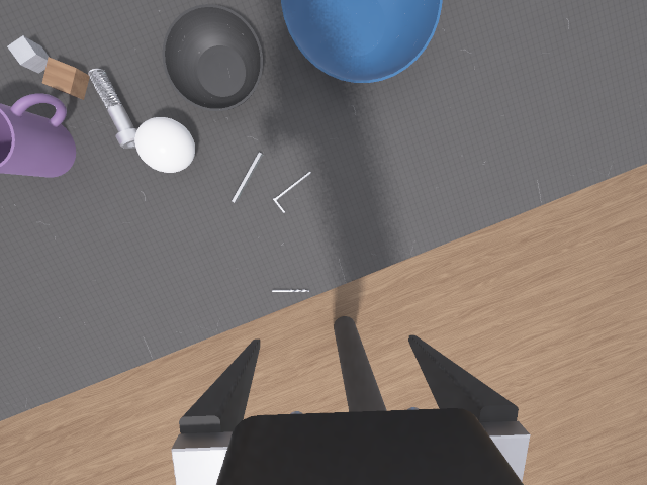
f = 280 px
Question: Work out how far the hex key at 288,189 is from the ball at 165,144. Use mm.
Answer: 159 millimetres

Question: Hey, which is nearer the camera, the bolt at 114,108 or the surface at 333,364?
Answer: The bolt at 114,108

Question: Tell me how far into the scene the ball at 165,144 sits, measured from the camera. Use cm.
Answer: 33.2 centimetres

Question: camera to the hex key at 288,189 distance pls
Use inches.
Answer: 16.0 inches

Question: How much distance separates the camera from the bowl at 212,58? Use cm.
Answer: 37.5 centimetres

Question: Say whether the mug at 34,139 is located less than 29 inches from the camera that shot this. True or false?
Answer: True

